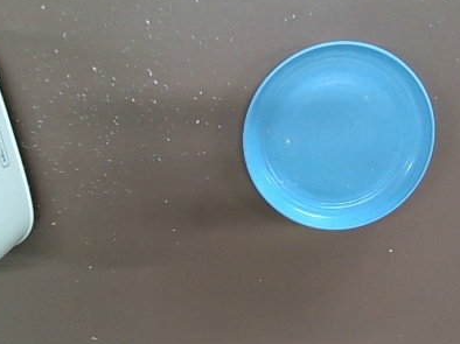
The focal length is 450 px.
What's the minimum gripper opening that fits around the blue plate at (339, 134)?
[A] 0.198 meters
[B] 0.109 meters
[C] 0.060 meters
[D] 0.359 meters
A
